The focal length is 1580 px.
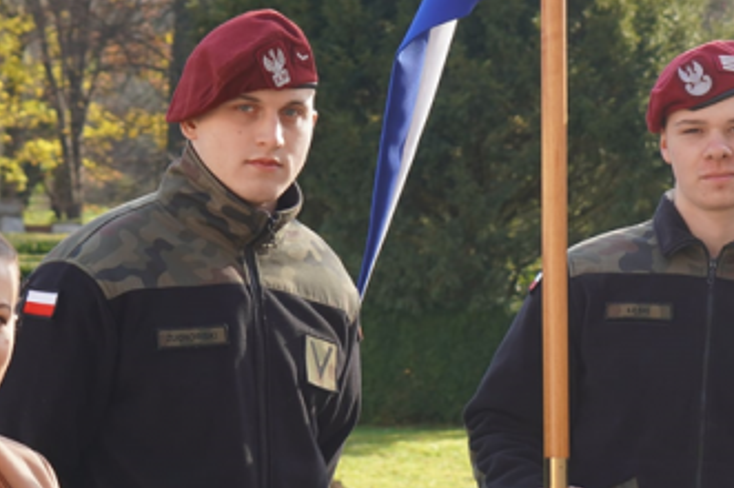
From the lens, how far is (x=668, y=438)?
331 centimetres

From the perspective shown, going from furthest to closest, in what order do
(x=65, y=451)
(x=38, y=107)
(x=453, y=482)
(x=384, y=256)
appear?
1. (x=38, y=107)
2. (x=384, y=256)
3. (x=453, y=482)
4. (x=65, y=451)

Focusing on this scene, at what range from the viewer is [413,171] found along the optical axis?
13768mm

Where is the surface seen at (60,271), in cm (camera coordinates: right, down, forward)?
(-61, 5, 325)

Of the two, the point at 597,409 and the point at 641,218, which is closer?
the point at 597,409

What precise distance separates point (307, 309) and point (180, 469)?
1.49 feet

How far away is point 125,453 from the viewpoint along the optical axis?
3.24 meters

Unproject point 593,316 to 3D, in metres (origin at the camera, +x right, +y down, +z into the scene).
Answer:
(0.50, 0.16, 3.44)

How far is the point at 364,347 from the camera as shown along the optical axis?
1418 cm

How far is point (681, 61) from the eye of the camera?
3.39m

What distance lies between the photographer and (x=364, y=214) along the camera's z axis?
1346 cm

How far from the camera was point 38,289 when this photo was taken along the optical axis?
3.24 m

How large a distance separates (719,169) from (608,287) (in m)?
0.35

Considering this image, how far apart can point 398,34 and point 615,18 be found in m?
1.87

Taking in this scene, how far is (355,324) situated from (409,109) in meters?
0.52

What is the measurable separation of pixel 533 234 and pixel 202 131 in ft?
35.4

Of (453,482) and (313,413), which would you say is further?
(453,482)

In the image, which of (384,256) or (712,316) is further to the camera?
(384,256)

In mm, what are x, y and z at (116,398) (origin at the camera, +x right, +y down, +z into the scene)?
(-505, 311, 3271)

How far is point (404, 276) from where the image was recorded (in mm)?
13880

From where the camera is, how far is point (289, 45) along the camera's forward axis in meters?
3.39

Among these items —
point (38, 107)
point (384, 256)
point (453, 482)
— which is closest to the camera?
point (453, 482)

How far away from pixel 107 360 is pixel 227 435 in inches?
11.1
